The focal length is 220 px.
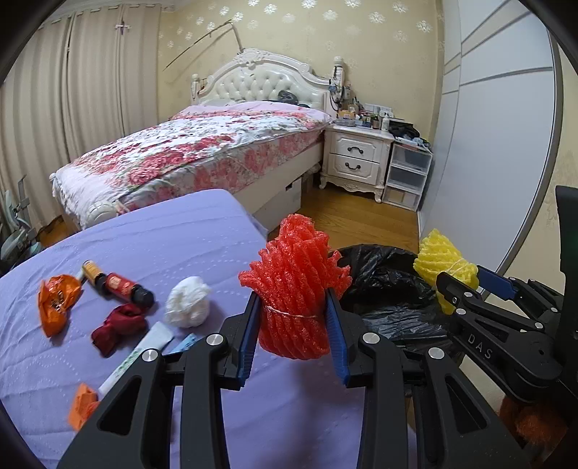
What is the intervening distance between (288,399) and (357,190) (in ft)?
5.83

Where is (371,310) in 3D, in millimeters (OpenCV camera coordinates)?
(147, 125, 380)

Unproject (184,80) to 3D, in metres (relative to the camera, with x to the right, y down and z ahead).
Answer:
(-1.461, -2.205, 2.148)

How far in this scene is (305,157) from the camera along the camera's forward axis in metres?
1.44

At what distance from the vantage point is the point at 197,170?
0.66 m

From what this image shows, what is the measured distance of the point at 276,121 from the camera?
116.4cm

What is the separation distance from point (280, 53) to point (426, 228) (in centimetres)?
208.4

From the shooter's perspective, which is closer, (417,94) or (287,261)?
(287,261)

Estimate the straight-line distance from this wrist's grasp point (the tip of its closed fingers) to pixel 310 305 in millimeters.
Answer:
22

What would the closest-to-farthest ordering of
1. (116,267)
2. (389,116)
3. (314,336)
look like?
(314,336) → (116,267) → (389,116)

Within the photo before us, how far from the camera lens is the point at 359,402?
0.422ft

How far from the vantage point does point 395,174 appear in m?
1.57

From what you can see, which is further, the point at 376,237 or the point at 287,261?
the point at 376,237

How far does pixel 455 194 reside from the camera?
0.77 m

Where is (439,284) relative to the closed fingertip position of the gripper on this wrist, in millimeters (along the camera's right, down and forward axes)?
(123, 0, 23)

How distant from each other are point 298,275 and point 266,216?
114.2cm

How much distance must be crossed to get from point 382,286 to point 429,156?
1.51m

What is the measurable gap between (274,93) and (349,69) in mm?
780

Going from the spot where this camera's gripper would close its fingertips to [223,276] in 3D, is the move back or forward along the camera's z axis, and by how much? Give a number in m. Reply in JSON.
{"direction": "forward", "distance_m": 0.097}

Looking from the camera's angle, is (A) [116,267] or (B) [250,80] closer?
(A) [116,267]

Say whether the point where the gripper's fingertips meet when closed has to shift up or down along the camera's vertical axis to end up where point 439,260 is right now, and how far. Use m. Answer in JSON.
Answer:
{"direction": "up", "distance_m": 0.019}

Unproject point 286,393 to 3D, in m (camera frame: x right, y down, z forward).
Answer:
(-0.004, 0.111, 0.137)

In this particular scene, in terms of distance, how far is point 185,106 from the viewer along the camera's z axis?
237.7cm

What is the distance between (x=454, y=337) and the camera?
0.10 meters

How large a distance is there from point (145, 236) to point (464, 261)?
0.40m

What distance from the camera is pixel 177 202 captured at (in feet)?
1.20

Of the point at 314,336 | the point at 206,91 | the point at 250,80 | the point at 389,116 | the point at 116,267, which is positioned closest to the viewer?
the point at 314,336
